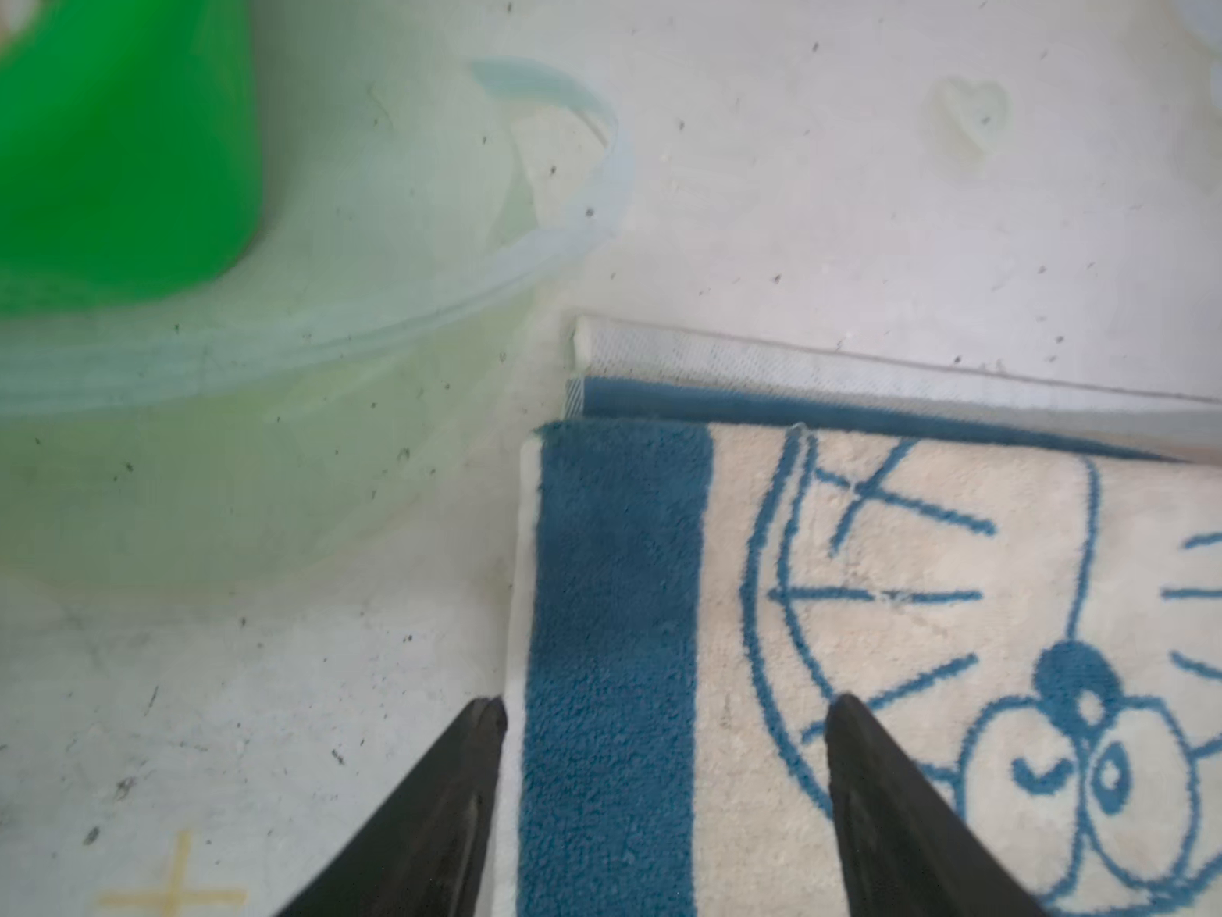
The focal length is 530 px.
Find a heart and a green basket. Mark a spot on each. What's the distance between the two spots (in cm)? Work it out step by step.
Heart: pixel (978, 105), depth ≈ 23.1 cm
Green basket: pixel (135, 176), depth ≈ 10.7 cm
Difference in the image plane ≈ 26.1 cm
Depth difference = 23.1 - 10.7 = 12.4 cm
Straight-line distance = √(difference in the image plane² + depth difference²) = √(26.1² + 12.4²) = 28.9 cm
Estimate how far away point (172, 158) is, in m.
0.113
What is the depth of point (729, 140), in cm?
20.4
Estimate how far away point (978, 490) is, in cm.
16.6
